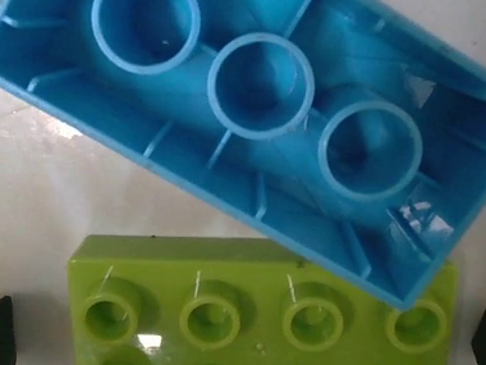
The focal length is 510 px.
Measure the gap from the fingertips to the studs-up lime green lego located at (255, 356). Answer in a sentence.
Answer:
The straight-line distance between the gripper tips and the studs-up lime green lego located at (255, 356) is 0.8cm.
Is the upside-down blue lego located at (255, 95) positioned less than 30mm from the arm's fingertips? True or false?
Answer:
False.
